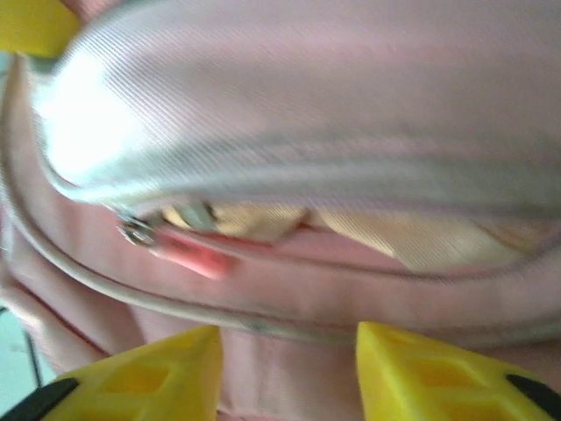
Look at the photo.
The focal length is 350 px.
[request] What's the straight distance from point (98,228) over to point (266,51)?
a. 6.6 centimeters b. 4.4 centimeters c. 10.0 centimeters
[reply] c
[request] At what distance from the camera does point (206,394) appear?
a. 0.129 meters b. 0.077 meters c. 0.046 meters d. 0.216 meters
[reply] b
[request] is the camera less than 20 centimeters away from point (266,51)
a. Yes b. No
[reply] a
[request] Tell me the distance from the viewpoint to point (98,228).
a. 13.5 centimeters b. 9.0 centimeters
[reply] a
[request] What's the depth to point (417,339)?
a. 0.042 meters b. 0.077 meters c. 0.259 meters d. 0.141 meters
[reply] b
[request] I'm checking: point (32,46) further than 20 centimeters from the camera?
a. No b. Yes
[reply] a
